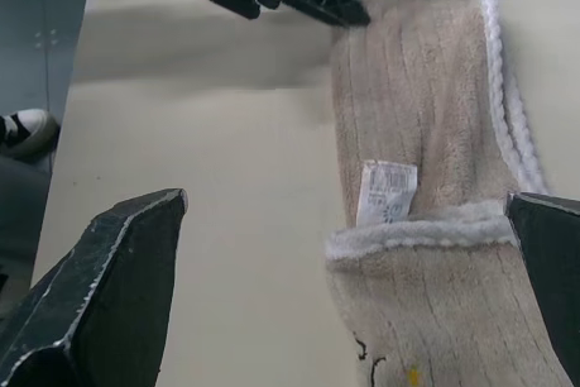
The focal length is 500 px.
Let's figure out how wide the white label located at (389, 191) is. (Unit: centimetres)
2.7 cm.
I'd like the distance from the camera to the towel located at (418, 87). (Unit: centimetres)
29.3 cm.
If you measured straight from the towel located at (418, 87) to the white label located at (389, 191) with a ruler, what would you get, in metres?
0.073 m.
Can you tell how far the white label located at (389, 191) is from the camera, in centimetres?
25.4 cm.
